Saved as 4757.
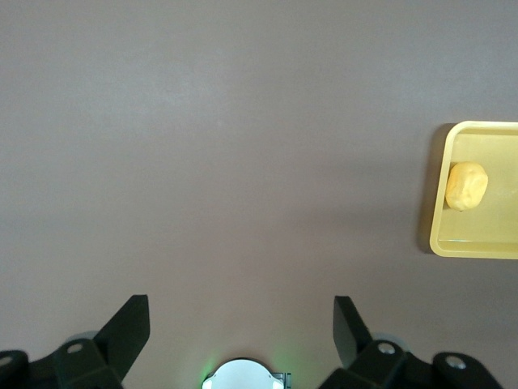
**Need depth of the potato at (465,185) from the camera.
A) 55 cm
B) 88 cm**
A

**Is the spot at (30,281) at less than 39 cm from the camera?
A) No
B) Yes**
A

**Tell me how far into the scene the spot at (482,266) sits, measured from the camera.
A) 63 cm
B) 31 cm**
A

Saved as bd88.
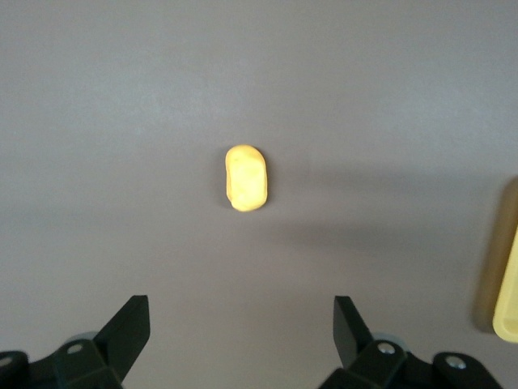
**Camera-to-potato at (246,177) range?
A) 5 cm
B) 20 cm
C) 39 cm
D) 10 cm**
C

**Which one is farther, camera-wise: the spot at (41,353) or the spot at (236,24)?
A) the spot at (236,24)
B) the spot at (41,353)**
B

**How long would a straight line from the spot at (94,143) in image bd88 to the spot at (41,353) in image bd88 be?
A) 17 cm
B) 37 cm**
B

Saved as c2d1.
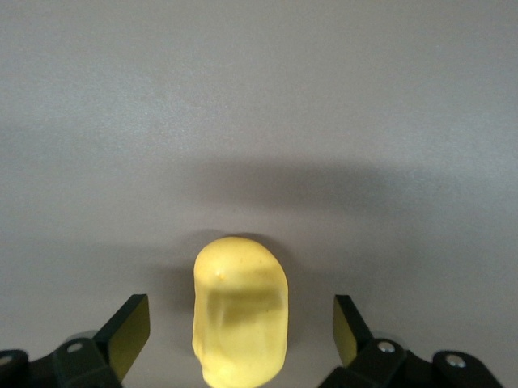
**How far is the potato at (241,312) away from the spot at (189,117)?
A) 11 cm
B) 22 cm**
A

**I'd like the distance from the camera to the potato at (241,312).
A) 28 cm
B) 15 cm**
B

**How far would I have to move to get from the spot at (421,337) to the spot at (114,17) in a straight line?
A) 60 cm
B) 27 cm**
B

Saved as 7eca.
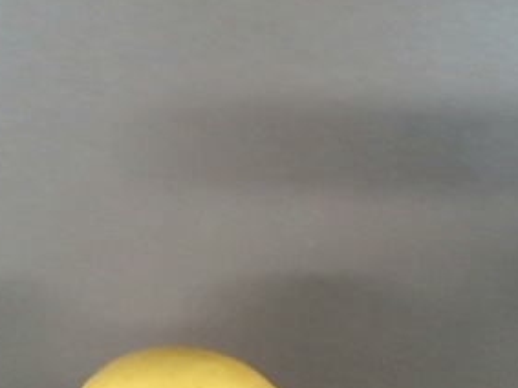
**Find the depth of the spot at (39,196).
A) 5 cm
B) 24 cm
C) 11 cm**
B

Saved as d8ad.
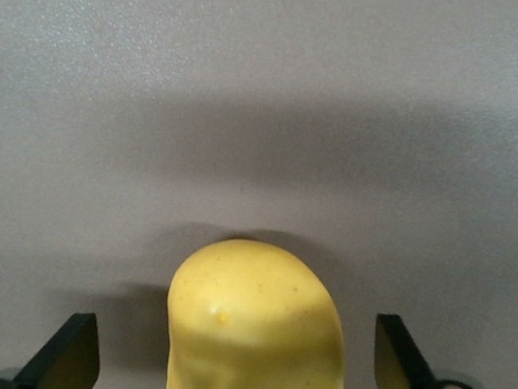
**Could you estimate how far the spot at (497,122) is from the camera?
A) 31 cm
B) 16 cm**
B

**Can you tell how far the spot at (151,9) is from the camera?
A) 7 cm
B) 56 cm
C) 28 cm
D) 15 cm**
D

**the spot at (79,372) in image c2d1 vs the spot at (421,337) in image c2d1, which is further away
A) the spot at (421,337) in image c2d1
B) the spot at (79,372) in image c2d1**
A

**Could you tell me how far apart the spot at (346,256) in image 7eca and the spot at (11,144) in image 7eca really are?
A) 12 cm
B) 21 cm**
A

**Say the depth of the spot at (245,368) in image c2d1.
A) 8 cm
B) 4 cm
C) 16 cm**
C

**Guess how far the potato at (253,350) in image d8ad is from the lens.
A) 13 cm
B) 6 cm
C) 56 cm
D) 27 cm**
A

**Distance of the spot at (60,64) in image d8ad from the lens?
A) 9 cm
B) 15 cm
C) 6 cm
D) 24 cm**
B

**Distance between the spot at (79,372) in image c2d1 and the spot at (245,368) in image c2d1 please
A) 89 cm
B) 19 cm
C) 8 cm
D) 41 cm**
C

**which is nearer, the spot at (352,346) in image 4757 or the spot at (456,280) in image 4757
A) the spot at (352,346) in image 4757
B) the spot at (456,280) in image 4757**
A

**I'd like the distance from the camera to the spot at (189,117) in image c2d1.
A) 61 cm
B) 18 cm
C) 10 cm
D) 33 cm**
B

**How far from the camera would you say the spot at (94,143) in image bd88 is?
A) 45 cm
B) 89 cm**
A

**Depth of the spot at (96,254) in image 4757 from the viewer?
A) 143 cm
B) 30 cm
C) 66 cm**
C

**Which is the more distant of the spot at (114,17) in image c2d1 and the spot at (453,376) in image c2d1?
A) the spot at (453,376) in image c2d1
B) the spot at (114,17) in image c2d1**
B

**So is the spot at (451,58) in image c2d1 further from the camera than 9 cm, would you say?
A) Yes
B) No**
A

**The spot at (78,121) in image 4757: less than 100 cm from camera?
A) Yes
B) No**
A

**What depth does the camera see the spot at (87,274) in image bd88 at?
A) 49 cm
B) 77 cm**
A

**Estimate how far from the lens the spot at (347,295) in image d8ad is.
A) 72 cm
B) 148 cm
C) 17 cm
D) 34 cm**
C

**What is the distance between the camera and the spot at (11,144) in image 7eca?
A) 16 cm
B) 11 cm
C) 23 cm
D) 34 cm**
C

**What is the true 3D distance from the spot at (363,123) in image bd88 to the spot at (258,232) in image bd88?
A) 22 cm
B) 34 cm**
A

